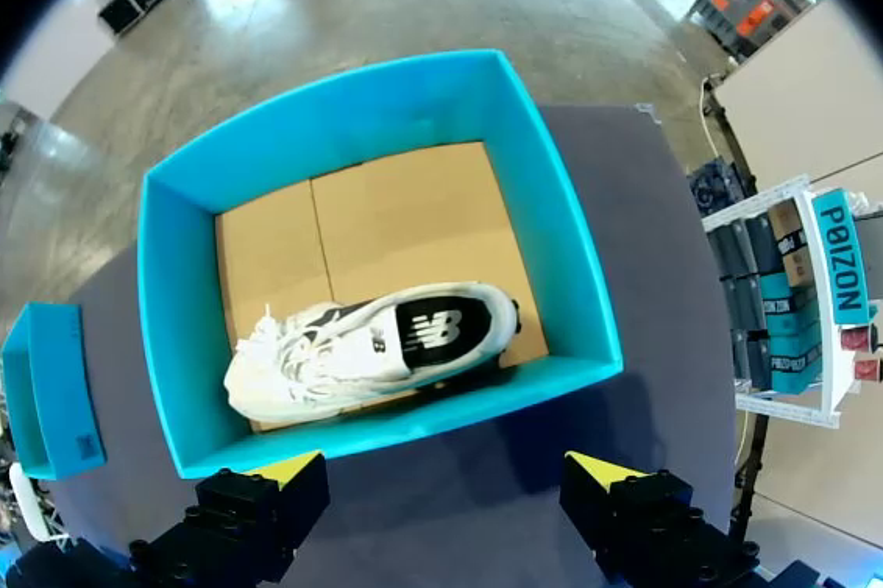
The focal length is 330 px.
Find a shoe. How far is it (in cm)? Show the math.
Location: (333, 359)
Opposite edges: (364, 302), (378, 396)
Apparent span = √((378 - 364)² + (396 - 302)²) = 95 px
True span ≈ 7.2 cm
Depth = focal length · true span / apparent span = 330 · 7.2 / 95 = 25.0 cm
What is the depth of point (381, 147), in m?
0.321
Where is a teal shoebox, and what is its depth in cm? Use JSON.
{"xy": [356, 117], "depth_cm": 26.1}
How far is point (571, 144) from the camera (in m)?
0.358
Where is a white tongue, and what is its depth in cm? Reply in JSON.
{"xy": [367, 353], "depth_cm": 23.6}
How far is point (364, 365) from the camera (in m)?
0.236
